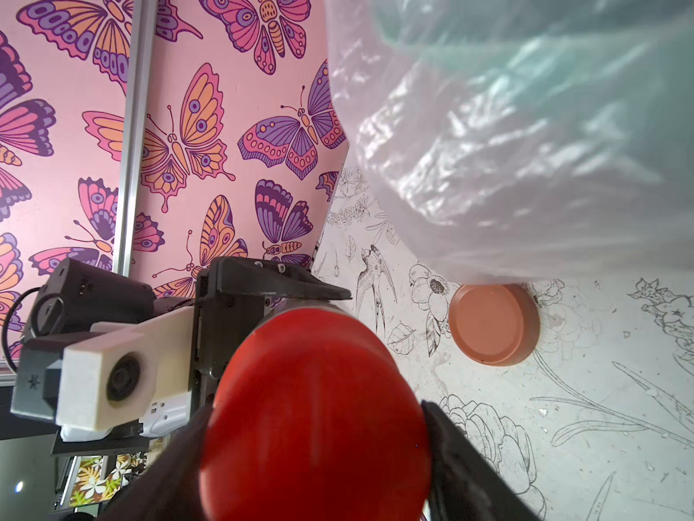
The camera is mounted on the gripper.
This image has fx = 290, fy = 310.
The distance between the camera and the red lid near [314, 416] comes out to 7.1 centimetres.
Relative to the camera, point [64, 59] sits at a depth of 41.0 centimetres.
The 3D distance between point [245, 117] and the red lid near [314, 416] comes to 60.9 centimetres.
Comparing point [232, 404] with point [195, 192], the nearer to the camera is point [232, 404].
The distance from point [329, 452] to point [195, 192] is 61.8 centimetres.
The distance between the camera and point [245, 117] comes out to 56.2 centimetres.
